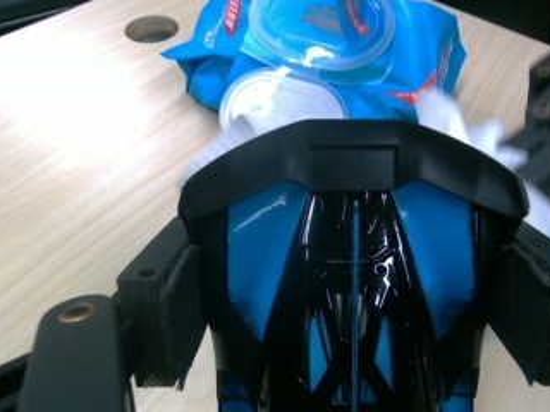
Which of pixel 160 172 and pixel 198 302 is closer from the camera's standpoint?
pixel 198 302

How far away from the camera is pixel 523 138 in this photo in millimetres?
115

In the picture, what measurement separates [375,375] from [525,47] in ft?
1.386

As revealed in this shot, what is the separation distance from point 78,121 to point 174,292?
10.51 inches

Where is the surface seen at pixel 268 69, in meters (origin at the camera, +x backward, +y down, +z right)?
(-0.254, -0.093, -0.004)

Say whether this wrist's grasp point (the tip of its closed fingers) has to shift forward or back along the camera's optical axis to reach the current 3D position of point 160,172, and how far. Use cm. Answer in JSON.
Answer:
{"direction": "forward", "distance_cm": 15.1}

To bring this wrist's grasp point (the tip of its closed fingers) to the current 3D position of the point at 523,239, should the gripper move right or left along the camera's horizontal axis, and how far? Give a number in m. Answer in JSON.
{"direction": "right", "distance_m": 0.029}

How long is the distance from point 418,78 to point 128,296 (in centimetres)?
23.4

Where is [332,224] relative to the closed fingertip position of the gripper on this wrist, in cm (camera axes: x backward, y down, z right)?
(3.9, -0.4, -0.8)

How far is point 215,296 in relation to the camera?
0.266ft

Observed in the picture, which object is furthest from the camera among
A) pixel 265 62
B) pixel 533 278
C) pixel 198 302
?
pixel 265 62

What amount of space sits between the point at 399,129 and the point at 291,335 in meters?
0.047

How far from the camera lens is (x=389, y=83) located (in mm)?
247

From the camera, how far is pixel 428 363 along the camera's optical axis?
2.90 inches

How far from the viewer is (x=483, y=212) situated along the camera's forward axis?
0.225 ft

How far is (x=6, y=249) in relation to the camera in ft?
0.751

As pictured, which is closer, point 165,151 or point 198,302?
point 198,302

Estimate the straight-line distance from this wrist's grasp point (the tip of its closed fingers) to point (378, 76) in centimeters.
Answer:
17.4

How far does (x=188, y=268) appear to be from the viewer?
0.077 metres

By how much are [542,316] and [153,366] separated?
71 mm

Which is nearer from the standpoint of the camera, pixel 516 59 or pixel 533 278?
pixel 533 278

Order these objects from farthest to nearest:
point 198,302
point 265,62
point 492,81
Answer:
point 492,81
point 265,62
point 198,302

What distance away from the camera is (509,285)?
6.9 centimetres

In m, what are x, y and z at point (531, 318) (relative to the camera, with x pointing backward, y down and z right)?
(-0.063, 0.020, 0.046)

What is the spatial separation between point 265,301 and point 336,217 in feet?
0.075

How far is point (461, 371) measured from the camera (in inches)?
2.94

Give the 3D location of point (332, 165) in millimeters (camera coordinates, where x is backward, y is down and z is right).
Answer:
(-69, -8, 11)
